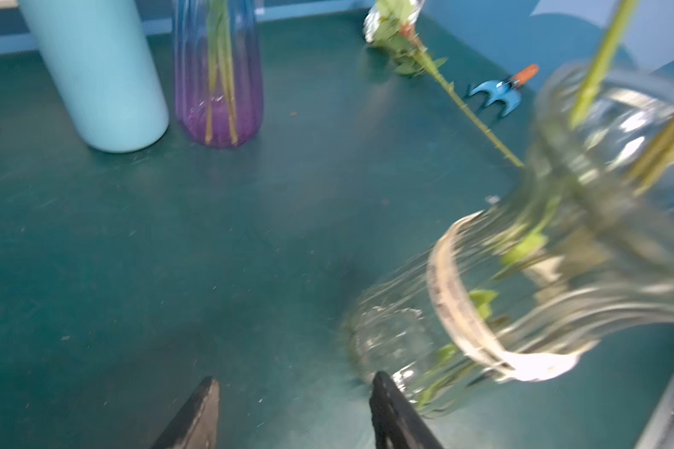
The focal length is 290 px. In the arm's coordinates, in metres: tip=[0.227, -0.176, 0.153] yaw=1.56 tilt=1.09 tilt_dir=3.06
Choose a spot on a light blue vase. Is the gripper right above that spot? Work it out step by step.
Light blue vase: at (86, 54)
Spot straight below the gripper: (268, 405)
Offset right in the image ≈ -0.168 m
Offset up in the image ≈ 0.222 m
Image right, in the arm's axes = (cos(yaw), sin(yaw)) = (cos(1.56), sin(1.56)) = (0.011, 1.000)
Image up, in the arm's axes = (-sin(yaw), cos(yaw)) = (-1.000, 0.011)
Move = offset right × image right + offset up × image up = -0.168 × (0.011, 1.000) + 0.222 × (-1.000, 0.011) = (-0.224, -0.166) m
New position = tip + move = (0.227, -0.176) + (-0.224, -0.166) = (0.003, -0.342) m
Distance to move = √((-0.224)² + (-0.166)²) = 0.279 m
Lined up (within 0.02 m)? 0.279 ≥ 0.02, so no
